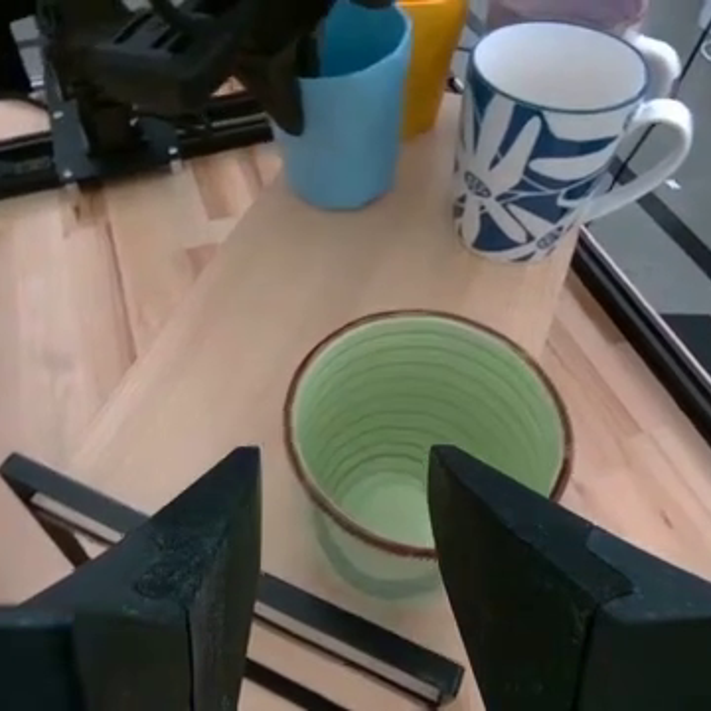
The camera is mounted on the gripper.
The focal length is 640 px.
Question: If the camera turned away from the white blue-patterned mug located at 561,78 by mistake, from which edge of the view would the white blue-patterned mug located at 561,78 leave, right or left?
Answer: right

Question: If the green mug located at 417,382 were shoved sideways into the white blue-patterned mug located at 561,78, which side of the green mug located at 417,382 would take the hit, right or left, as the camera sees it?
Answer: right

